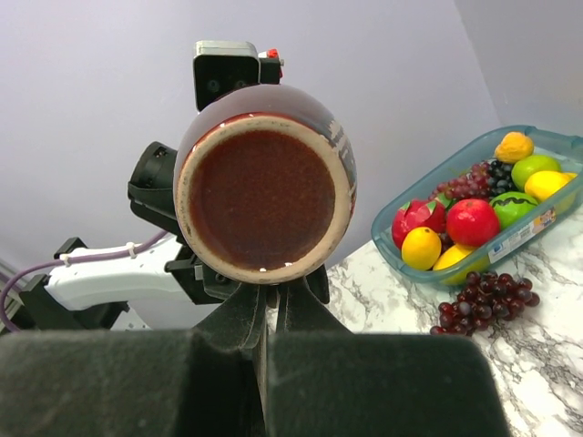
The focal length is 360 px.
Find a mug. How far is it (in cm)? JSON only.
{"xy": [266, 168], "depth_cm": 9.0}
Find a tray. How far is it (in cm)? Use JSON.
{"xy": [563, 147], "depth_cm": 60.9}
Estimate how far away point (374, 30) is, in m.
0.677
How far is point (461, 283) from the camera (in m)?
0.585
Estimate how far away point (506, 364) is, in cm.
48.4
